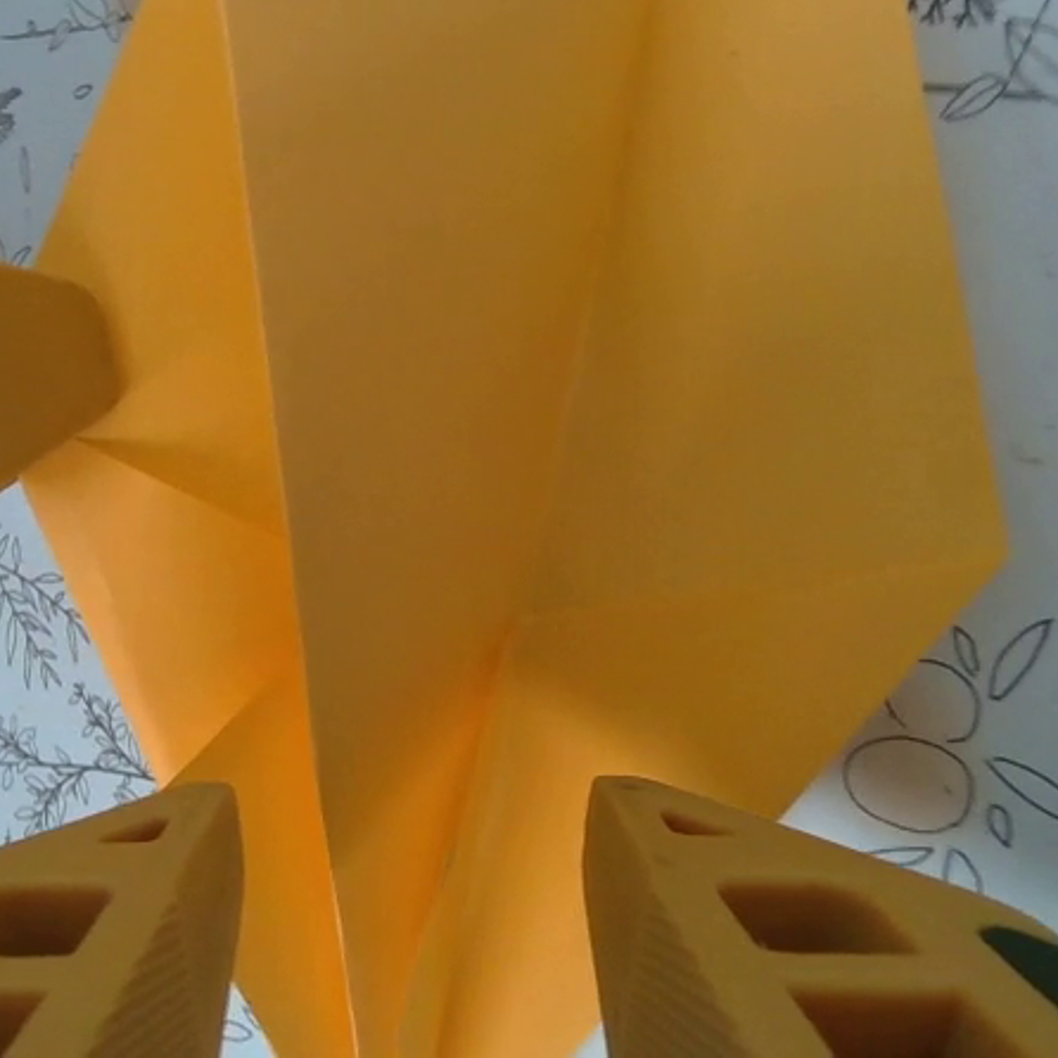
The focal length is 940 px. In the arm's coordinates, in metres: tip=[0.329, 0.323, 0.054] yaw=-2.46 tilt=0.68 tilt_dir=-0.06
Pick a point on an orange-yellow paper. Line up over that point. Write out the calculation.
Orange-yellow paper: pixel (539, 454)
Spot straight below the gripper: (541, 746)
Offset right in the picture ~ 0.002 m
Offset up in the picture ~ 0.037 m
Picture right, in the arm's axes = (cos(yaw), sin(yaw)) = (cos(-2.46), sin(-2.46)) = (-0.777, -0.630)
Picture up, in the arm's axes = (-sin(yaw), cos(yaw)) = (0.630, -0.777)
Move = offset right * picture right + offset up * picture up = 0.002 * (-0.777, -0.630) + 0.037 * (0.630, -0.777) = (0.022, -0.030) m
New position = tip + move = (0.329, 0.323) + (0.022, -0.030) = (0.351, 0.293) m
Length of the move = sqrt(0.022**2 + (-0.030)**2) = 0.037 m
Lined up to begin with (within 0.02 m)? 0.037 >= 0.02, so no
